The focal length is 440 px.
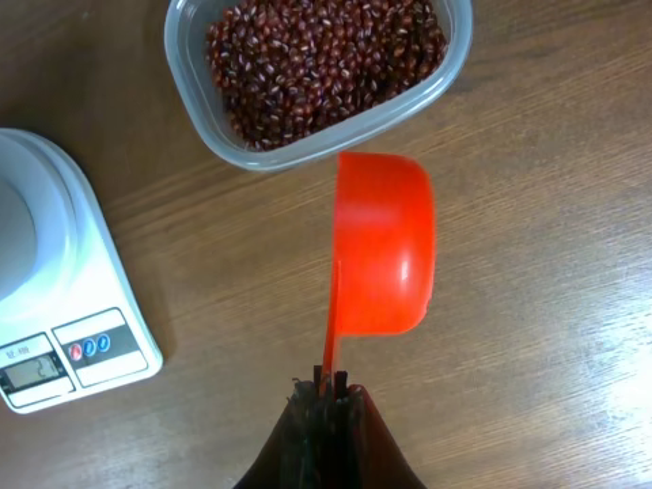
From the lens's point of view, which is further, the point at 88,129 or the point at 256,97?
the point at 88,129

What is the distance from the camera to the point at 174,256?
35.0 centimetres

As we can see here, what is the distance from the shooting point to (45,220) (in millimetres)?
325

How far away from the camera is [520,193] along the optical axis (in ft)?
0.952

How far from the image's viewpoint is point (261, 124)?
268 mm

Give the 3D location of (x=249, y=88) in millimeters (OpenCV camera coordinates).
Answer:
(-46, -94, 267)

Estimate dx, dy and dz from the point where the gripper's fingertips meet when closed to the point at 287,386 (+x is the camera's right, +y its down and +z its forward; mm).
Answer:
(-32, 76, 249)

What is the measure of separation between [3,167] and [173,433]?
24.5cm

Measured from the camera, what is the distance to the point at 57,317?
1.158 ft

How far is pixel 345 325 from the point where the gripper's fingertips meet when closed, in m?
0.021

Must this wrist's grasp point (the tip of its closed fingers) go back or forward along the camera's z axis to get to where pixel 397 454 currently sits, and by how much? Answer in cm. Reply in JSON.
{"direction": "back", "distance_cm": 3.1}

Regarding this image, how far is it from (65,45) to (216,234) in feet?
0.628

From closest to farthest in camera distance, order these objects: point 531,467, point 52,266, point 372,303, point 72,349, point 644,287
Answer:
point 372,303 → point 644,287 → point 531,467 → point 52,266 → point 72,349

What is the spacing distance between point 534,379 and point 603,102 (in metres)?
0.190

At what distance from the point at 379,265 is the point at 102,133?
32.3 centimetres

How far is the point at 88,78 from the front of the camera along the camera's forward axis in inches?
13.69

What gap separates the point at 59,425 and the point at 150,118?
0.929ft

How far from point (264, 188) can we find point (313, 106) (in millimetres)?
85

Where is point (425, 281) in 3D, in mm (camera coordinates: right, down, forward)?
(25, 9, 110)

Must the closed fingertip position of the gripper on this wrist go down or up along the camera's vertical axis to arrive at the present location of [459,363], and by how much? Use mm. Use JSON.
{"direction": "down", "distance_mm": 50}

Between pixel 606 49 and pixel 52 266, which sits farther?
pixel 52 266

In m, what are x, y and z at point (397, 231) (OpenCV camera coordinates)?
(0.017, -0.003, 0.107)

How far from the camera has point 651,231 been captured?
0.904 ft

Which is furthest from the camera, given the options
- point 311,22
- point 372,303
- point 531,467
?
point 531,467

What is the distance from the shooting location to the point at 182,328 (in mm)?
357

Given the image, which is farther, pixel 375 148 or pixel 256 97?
pixel 375 148

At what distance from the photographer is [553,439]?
0.305 meters
